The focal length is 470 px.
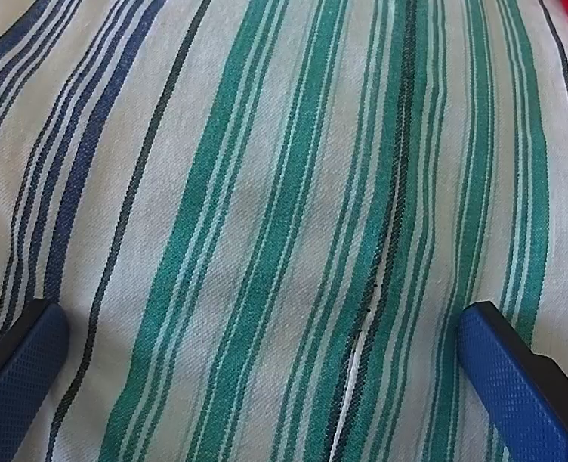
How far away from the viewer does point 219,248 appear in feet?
0.319

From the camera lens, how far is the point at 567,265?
103 mm

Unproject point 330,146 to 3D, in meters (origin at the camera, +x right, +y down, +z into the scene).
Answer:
(0.011, -0.020, 0.108)

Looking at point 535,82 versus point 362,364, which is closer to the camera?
point 362,364

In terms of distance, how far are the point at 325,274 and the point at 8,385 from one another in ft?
0.221

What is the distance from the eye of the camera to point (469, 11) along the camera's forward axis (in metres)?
0.135

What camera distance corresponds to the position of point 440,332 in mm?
99

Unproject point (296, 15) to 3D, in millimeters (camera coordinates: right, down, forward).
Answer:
(4, -62, 124)

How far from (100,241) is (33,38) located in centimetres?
6.9

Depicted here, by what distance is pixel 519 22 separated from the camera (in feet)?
0.452

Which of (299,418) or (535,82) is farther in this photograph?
(535,82)

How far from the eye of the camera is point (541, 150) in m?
0.116

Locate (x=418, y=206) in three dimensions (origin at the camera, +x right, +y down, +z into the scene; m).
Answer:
(0.031, -0.005, 0.105)

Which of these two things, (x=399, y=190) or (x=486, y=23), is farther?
(x=486, y=23)

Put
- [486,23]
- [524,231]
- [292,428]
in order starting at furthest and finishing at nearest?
[486,23] > [524,231] > [292,428]

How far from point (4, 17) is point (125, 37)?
4.6 centimetres

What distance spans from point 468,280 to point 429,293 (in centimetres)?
1.2

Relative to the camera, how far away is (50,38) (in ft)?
0.374

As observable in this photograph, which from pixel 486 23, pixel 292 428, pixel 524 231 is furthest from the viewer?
pixel 486 23

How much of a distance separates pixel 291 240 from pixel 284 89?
4.0cm

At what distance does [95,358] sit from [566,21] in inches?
7.43

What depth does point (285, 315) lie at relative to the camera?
9.4 cm

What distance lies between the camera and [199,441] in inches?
3.31
